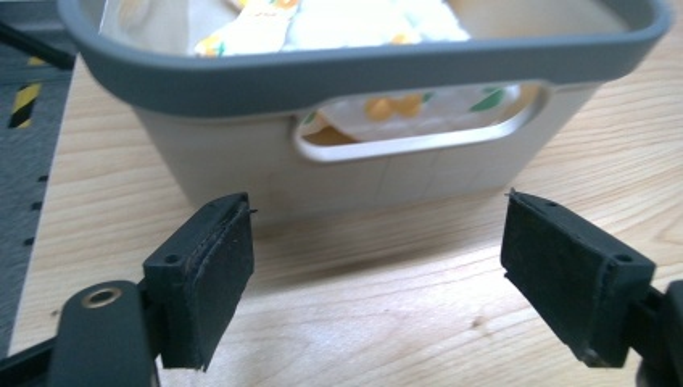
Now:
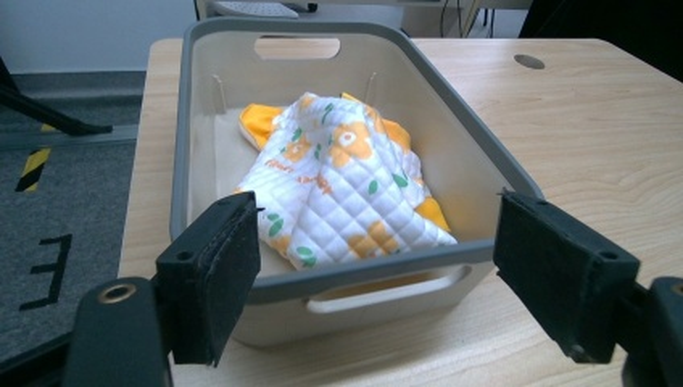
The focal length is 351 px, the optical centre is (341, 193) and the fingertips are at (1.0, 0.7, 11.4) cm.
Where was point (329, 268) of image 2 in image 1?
[324, 52]
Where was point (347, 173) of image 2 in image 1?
out of view
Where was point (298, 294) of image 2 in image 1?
[278, 104]
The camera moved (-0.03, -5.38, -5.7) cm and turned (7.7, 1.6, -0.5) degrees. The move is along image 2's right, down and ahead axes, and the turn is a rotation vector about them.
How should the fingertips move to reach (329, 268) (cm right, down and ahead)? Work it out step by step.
In image 1: (324, 52)
Lens distortion: small
With the camera's turn undone = (324, 52) rotated by (-7.7, -1.6, 0.5) degrees = (316, 104)
Disparity in y = 104 - 268 = -164 px
Pixels from centre = 104 - 193 = -89 px
Depth = (focal length * move down - pixels from centre * move ahead) / disparity = (351 * (-5.38) - (-89) * (-5.7)) / (-164) = (-1888.38 - 507.3) / (-164) = -2395.68 / (-164) = 14.6 cm
Right of the camera = (x - centre x) * depth / focal length = (329 - 341) * 14.6 / 351 = -0.5 cm
Down from the camera = (y - centre y) * depth / focal length = (268 - 193) * 14.6 / 351 = 3.1 cm
Offset = (right, down, depth) - fingertips = (-0.5, 3.1, 14.6) - (1.0, 0.7, 11.4) = (-1.5, 2.4, 3.2) cm
Would closing now pinch that exact spot? no
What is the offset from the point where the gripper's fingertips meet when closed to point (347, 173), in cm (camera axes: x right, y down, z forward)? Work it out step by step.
In image 1: out of view, so can't triangulate
Depth by eye ~ 18.6 cm
Right of the camera = (x - centre x) * depth / focal length = (347 - 341) * 18.6 / 351 = 0.3 cm
Down from the camera = (y - centre y) * depth / focal length = (173 - 193) * 18.6 / 351 = -1.1 cm
Offset = (right, down, depth) - fingertips = (0.3, -1.1, 18.6) - (1.0, 0.7, 11.4) = (-0.7, -1.8, 7.2) cm
Would closing now pinch that exact spot? no
